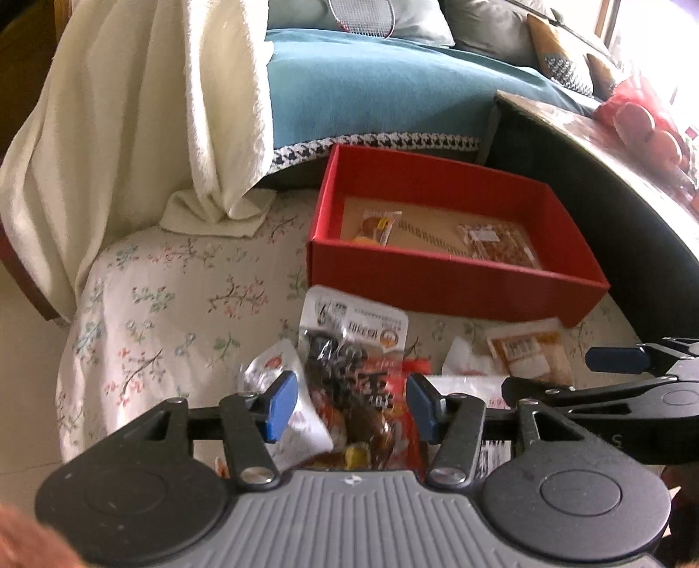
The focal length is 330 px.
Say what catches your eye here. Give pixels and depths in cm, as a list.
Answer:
- red box (454, 283): 25.7 cm
- floral-clothed table (174, 314): 25.8 cm

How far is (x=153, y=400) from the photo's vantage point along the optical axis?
210mm

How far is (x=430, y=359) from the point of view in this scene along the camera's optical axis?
262 millimetres

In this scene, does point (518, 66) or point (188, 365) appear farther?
point (518, 66)

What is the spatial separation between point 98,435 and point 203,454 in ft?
0.321

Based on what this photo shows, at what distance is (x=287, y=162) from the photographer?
32.7cm

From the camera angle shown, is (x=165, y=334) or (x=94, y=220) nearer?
(x=165, y=334)

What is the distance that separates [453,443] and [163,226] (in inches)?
14.75

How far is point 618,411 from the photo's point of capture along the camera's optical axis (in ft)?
0.343

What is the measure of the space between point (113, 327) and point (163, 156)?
0.183 m

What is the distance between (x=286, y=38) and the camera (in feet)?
1.633

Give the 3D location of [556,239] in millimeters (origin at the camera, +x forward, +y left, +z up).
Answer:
(331, -245, 77)

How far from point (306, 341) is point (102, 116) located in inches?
11.76

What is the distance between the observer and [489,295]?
0.264 m

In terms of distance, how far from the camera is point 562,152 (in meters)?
0.334

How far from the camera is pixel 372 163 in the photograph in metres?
0.360

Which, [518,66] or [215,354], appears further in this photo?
[518,66]

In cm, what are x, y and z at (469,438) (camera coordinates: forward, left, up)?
(7.4, -3.0, -3.4)
